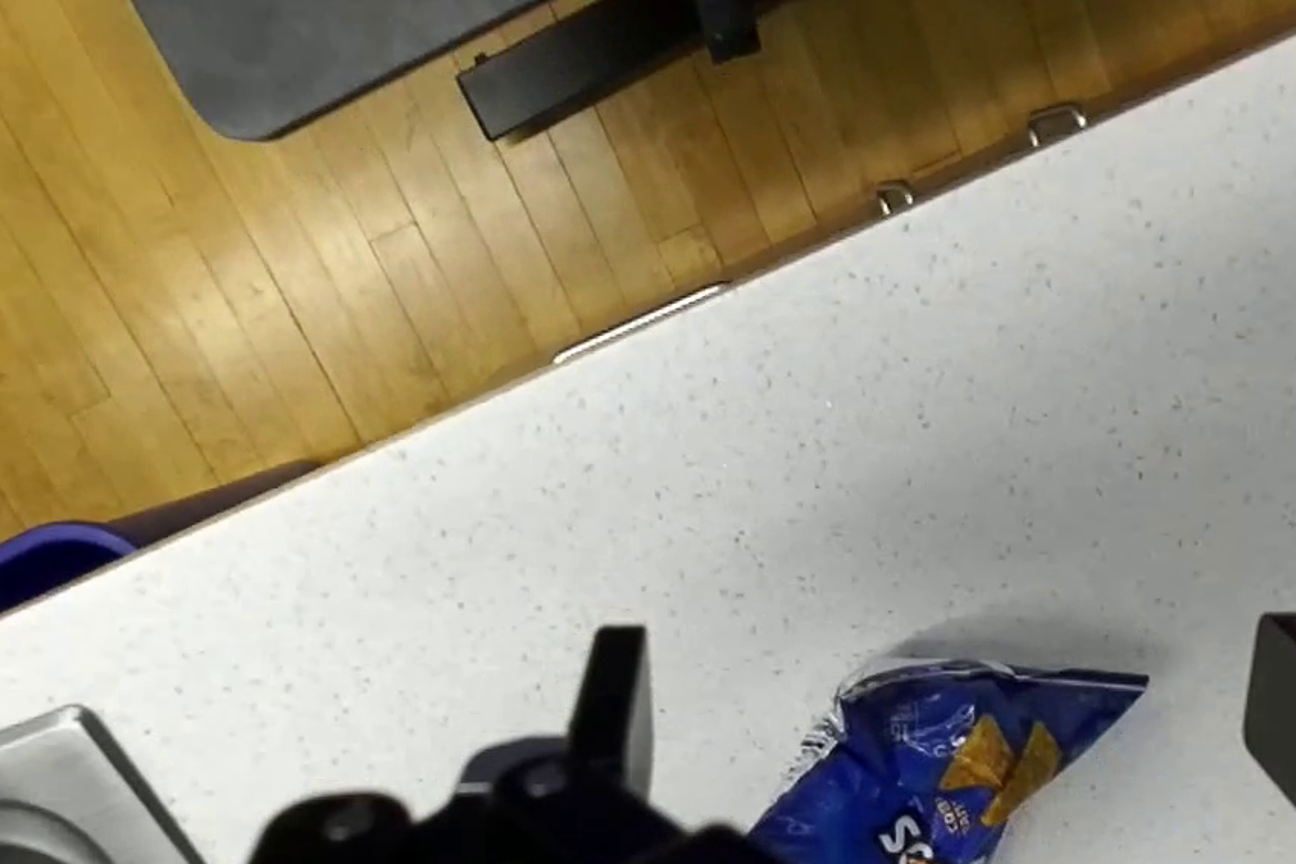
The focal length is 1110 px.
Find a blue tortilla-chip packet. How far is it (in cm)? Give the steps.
Pixel: (936, 785)
Endpoints: (861, 678), (1013, 813)
Size in pixels = √((1013 − 861)² + (813 − 678)²) = 203 px
Actual size ≈ 7.4 cm
Distance from the camera = focal length × actual size / size in pixels = 1110 × 7.4 / 203 = 40.5 cm
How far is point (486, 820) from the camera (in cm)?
11.4
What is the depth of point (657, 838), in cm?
10.1
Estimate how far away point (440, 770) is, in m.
0.48
